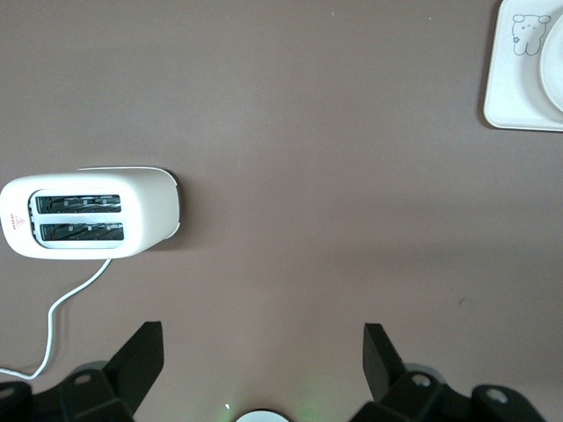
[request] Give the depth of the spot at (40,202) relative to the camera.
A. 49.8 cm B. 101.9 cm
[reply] A. 49.8 cm
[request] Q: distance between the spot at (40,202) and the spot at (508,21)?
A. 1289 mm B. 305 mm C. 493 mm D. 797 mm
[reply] D. 797 mm
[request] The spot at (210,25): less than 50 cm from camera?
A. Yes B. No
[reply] B. No
